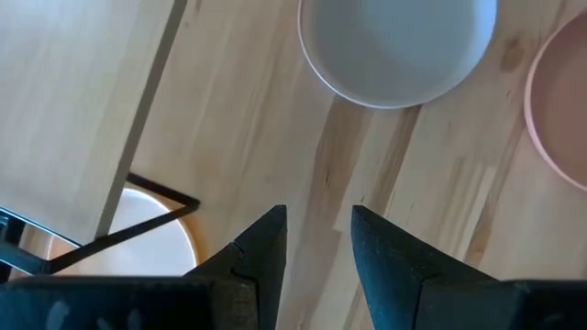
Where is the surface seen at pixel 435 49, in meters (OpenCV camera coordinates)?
(0.142, -0.120, 0.299)

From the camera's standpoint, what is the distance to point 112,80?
7.58 inches

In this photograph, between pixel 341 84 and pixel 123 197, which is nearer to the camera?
pixel 341 84

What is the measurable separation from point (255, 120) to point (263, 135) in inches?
0.74

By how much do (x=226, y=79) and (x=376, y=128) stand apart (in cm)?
17.5

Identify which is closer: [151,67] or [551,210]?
[151,67]

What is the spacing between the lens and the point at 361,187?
12.25 inches

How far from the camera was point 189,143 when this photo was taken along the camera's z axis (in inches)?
13.39

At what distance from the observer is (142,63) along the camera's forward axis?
19.0 cm

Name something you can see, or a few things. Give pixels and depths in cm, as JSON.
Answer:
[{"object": "peach plate", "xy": [150, 239], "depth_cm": 34.6}]

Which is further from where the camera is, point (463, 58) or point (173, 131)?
point (173, 131)

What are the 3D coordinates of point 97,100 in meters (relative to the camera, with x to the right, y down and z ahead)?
(-0.130, -0.044, 0.194)

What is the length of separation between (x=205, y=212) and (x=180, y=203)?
3.2 centimetres

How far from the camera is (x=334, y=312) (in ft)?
1.033

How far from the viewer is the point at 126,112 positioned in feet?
0.627

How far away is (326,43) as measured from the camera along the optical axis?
31.6 cm

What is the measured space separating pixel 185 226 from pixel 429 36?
332 millimetres

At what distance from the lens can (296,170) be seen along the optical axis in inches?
12.66
